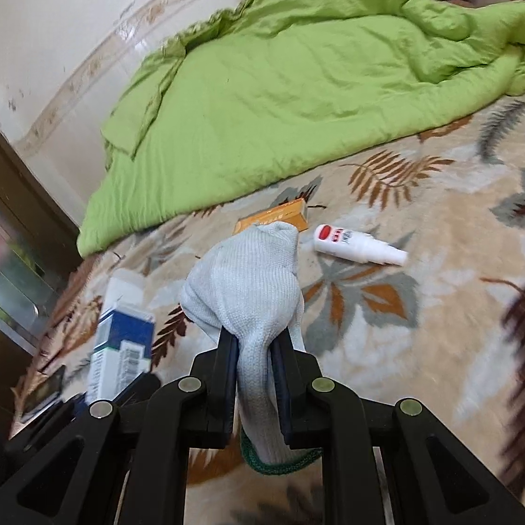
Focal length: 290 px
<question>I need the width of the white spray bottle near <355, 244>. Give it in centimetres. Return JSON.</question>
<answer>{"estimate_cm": 2.9}</answer>
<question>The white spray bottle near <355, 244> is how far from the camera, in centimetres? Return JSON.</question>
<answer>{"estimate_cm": 26.1}</answer>
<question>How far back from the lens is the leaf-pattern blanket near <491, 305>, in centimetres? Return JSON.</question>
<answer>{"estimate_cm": 15.8}</answer>
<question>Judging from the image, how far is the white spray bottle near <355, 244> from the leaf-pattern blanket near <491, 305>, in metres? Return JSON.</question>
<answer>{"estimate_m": 0.140}</answer>
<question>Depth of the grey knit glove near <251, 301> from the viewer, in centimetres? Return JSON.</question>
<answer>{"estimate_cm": 10.8}</answer>
